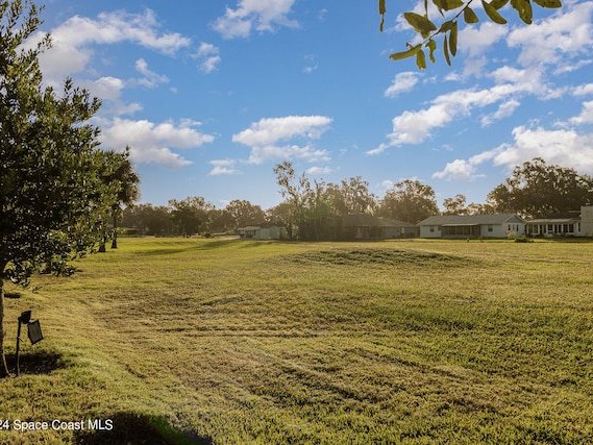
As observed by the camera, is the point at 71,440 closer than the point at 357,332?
Yes

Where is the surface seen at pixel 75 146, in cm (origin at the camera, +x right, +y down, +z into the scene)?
(-426, -147, 758)

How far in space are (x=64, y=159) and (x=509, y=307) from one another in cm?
1110

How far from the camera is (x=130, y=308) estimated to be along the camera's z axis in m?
13.5

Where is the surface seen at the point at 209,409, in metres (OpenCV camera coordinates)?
(-1.34, 2.91, 6.07)

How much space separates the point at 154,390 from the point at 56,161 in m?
4.35

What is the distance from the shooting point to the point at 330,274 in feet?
59.9

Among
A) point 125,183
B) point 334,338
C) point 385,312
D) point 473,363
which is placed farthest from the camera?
point 125,183

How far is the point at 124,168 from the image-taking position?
40314 mm

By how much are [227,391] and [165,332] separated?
4.53m

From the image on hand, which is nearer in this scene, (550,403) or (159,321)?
(550,403)

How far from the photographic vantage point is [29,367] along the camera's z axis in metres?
8.07

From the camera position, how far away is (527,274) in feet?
52.7

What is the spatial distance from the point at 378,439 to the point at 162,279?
1595cm

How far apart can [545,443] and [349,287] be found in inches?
386

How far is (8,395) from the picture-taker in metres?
6.48

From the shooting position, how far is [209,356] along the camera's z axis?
837 centimetres

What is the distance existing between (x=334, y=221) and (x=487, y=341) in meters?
56.6

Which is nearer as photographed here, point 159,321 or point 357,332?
point 357,332

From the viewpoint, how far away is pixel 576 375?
6.80 metres

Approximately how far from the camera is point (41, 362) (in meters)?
8.33

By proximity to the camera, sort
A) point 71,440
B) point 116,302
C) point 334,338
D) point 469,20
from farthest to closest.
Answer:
1. point 116,302
2. point 334,338
3. point 71,440
4. point 469,20

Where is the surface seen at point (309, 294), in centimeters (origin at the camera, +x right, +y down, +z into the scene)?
(45, 256, 1377)
